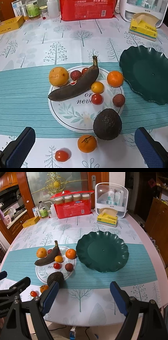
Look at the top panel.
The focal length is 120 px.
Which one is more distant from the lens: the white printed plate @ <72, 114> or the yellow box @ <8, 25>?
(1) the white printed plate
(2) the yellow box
(2) the yellow box

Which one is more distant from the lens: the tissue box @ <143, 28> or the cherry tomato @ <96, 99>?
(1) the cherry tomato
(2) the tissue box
(2) the tissue box

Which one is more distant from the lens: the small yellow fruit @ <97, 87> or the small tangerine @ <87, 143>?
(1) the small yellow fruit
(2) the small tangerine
(1) the small yellow fruit

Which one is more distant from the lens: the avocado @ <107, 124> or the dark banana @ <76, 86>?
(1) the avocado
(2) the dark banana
(2) the dark banana

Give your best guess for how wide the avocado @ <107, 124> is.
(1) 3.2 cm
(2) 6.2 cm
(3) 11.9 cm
(2) 6.2 cm

